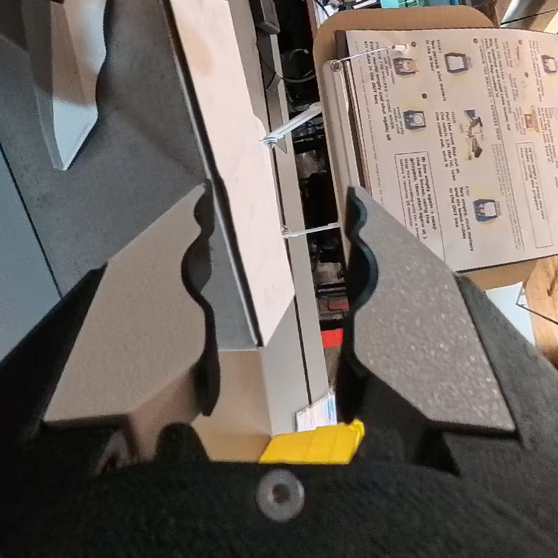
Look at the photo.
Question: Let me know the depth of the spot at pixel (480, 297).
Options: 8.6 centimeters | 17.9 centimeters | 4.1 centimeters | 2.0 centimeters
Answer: 8.6 centimeters

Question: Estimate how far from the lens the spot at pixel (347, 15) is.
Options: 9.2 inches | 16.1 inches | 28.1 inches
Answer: 16.1 inches

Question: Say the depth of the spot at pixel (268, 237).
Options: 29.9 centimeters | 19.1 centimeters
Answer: 19.1 centimeters

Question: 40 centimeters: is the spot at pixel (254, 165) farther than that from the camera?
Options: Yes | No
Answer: No

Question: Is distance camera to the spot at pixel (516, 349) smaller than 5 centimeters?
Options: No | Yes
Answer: No

